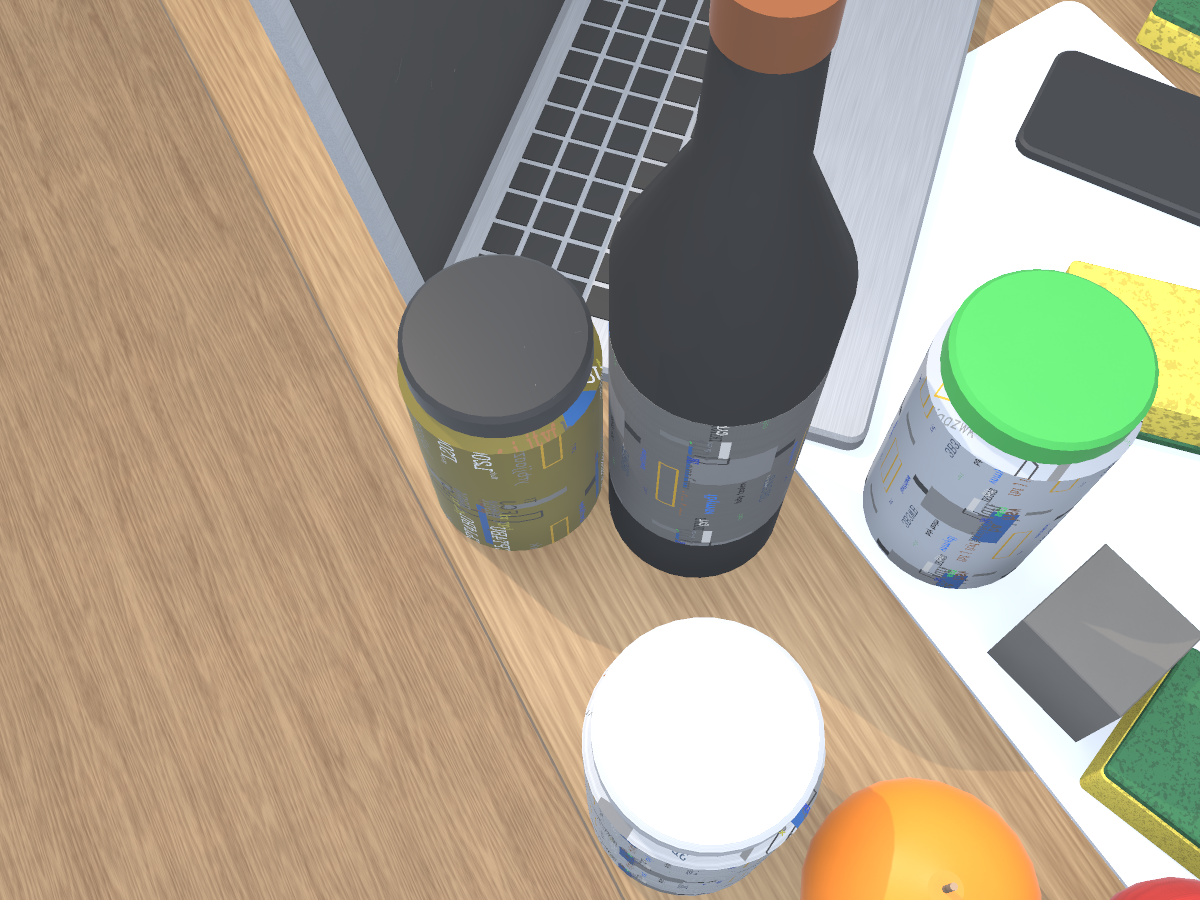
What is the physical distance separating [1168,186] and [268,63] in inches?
18.39

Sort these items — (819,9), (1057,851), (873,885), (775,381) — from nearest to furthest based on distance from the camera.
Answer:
(819,9) → (775,381) → (873,885) → (1057,851)

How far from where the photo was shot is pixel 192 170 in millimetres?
1423

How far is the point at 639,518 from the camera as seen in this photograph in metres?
0.480

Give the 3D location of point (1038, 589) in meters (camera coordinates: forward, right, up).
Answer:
(0.511, 0.188, -0.060)

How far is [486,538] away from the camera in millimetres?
508

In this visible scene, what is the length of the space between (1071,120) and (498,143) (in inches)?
11.44

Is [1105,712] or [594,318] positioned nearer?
[1105,712]

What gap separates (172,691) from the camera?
1160 mm

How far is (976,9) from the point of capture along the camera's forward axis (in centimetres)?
63.4

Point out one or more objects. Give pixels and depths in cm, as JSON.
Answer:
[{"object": "jar", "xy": [700, 754], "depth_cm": 36.1}, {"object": "block", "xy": [1095, 645], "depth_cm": 45.1}]

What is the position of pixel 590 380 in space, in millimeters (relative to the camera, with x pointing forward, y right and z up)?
(434, -3, 25)

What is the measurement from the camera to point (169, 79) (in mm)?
1482

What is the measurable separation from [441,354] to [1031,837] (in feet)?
0.976

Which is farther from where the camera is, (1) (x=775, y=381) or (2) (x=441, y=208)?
(2) (x=441, y=208)

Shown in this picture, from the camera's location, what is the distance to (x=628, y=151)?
0.594 m

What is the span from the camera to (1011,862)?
40.1 cm

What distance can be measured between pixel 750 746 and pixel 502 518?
0.159 meters
